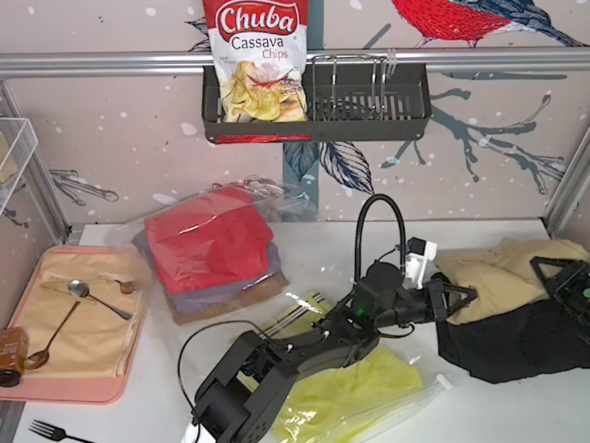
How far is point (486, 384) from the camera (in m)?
0.948
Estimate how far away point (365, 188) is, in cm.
123.2
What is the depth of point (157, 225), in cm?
110.9
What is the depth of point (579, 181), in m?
1.144
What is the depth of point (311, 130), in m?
0.924
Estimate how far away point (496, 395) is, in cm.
94.7
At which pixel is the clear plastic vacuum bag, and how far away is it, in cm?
(206, 251), 105.9 cm
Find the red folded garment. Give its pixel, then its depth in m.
(215, 237), 1.076 m
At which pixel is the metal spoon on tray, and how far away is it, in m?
(83, 291), 1.095 m
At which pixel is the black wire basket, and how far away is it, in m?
(351, 98), 1.094 m
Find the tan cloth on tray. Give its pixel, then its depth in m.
(84, 309), 1.078 m
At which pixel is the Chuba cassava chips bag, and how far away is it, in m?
(259, 47), 0.838 m
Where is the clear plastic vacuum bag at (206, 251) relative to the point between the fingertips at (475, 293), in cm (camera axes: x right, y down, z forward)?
-49.3, -7.8, 16.1
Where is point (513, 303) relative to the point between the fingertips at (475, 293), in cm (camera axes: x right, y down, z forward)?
6.2, 1.5, -1.1
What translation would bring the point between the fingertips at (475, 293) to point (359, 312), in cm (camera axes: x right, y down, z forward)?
-21.2, 2.7, -5.9
